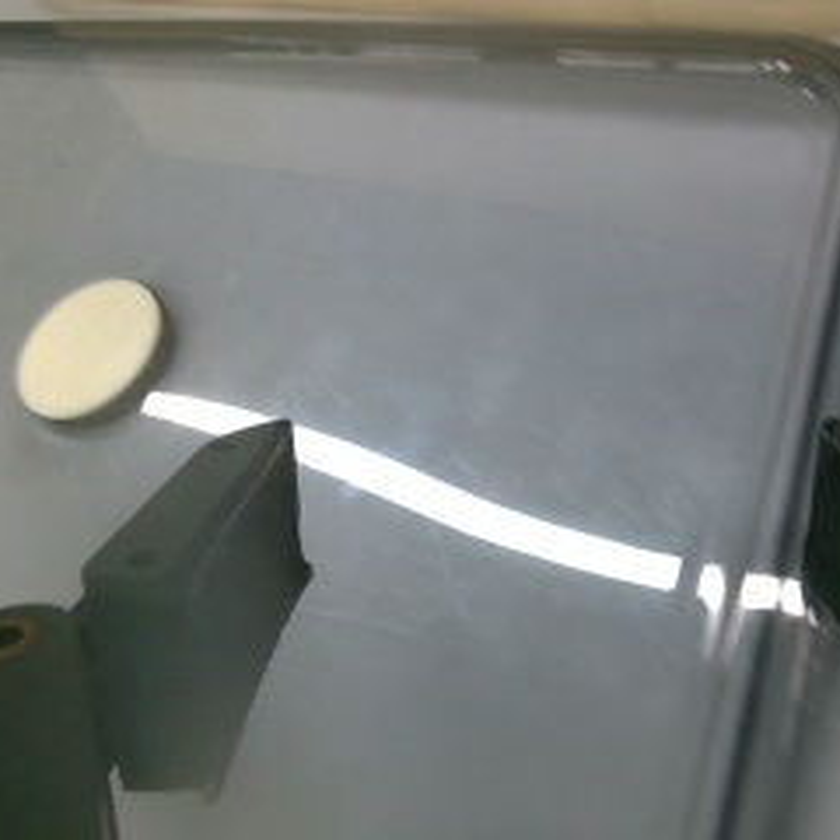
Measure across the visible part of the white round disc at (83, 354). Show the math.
Actual size ≈ 3.5 cm
Edge pixels: (30, 408), (146, 292)
Size in pixels = √((146 − 30)² + (408 − 292)²) = 164 px
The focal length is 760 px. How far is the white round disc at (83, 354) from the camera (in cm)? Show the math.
Distance = focal length × actual size / size in pixels = 760 × 3.5 / 164 = 16.2 cm
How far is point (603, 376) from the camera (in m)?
0.136
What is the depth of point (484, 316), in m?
0.149
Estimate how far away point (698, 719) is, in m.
0.107
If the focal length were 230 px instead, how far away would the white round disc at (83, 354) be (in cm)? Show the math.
Distance = focal length × actual size / size in pixels = 230 × 3.5 / 164 = 4.9 cm
